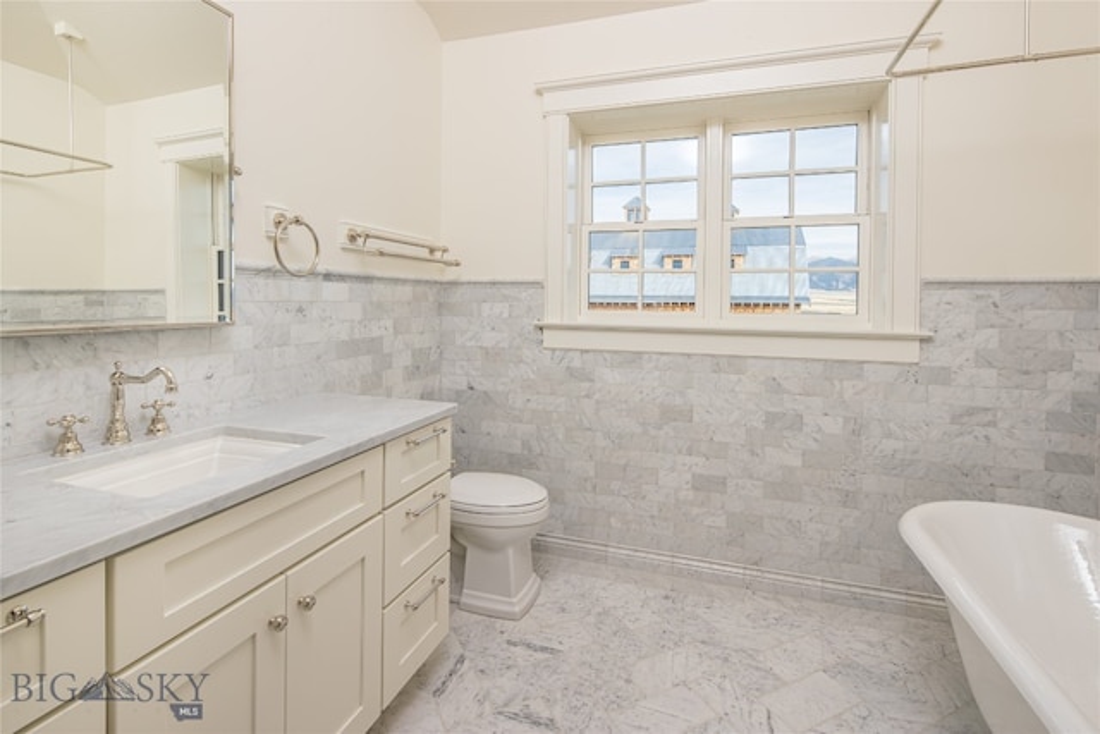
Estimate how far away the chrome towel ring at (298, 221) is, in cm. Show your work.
Edge pixels: (296, 214), (296, 277)
Physical size ≈ 21.0 cm
Size in pixels = 277 - 214 = 63 px
Focal length ≈ 550 px
Depth = focal length · physical size / size in pixels = 550 · 21.0 / 63 = 183.3 cm
